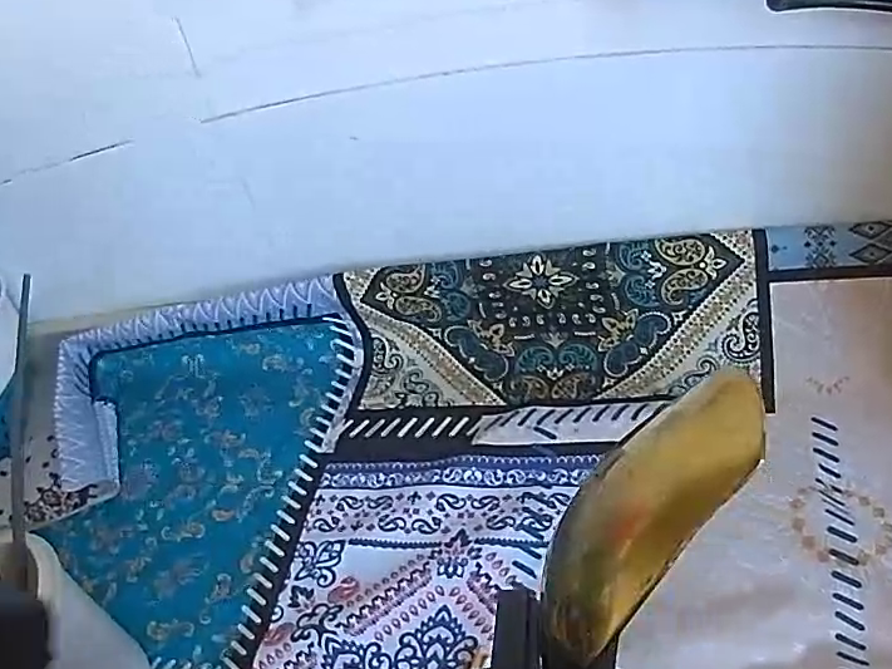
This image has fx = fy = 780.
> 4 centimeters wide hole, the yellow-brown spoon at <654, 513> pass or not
Yep
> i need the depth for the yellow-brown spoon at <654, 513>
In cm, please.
10.6 centimeters
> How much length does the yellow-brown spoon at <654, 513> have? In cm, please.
4.8 centimeters
